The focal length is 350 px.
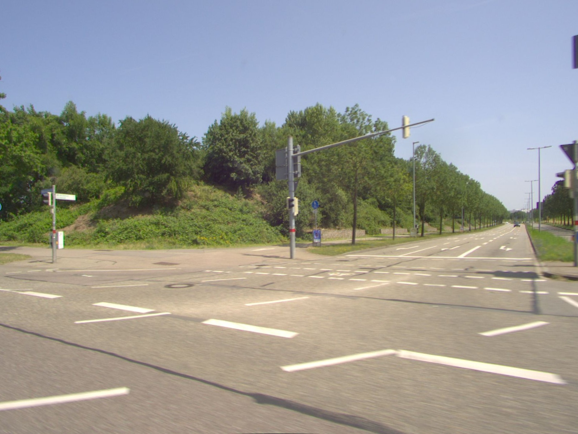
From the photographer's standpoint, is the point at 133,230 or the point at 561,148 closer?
the point at 561,148

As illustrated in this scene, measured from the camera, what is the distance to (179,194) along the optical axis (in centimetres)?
3033

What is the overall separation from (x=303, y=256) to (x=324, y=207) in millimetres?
26932

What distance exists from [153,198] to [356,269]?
79.7ft

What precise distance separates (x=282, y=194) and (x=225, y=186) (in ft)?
29.6

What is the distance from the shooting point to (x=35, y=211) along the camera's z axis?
114 ft

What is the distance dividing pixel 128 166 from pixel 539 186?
149 feet

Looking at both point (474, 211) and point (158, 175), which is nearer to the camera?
point (158, 175)

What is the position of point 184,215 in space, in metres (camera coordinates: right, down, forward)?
(-8.97, -0.11, 30.02)

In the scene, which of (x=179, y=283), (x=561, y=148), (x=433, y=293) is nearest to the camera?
(x=433, y=293)

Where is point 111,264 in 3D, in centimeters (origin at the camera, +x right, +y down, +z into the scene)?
(-803, 205, 1574)

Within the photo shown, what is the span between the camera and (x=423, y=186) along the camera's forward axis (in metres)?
48.0

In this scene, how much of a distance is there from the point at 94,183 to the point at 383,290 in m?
33.9

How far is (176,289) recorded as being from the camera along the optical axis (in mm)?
8574

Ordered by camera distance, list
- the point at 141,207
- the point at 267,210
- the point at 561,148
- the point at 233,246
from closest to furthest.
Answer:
the point at 561,148
the point at 233,246
the point at 141,207
the point at 267,210

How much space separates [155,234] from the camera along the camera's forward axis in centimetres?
2667

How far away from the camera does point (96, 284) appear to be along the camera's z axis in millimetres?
9644

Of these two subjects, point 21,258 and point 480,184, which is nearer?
point 21,258

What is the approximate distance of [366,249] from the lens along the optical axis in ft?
79.2

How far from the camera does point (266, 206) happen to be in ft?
128

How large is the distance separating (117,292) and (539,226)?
49190mm

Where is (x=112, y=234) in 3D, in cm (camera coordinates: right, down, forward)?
(-1359, 134, 2682)

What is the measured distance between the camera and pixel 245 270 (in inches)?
524
